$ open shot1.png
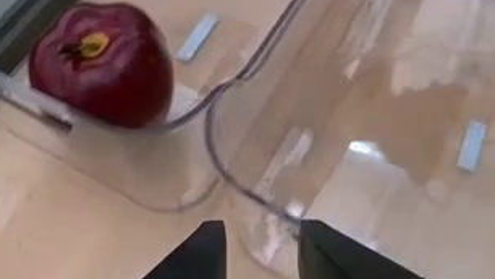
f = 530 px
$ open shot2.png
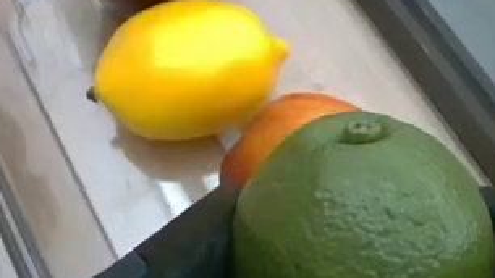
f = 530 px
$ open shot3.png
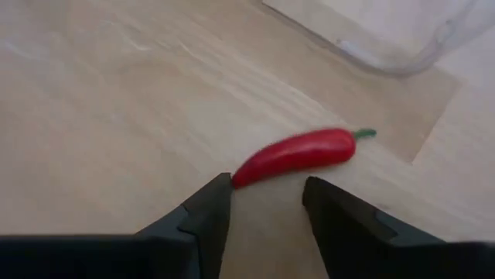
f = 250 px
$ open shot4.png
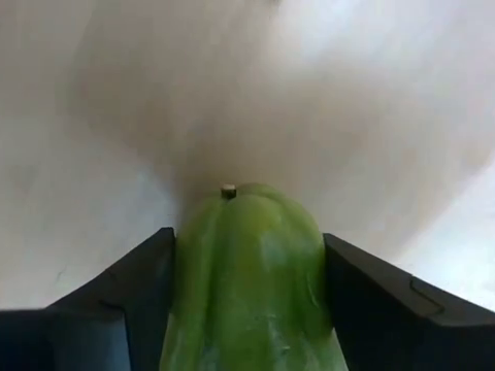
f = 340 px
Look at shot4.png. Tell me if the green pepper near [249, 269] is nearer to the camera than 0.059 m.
No
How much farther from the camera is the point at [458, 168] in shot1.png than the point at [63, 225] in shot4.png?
0.163 m
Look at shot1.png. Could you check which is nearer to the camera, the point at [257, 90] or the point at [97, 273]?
The point at [97, 273]
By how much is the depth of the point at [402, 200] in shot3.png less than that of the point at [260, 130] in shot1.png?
0.204 m
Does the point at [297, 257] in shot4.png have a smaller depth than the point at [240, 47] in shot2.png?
Yes
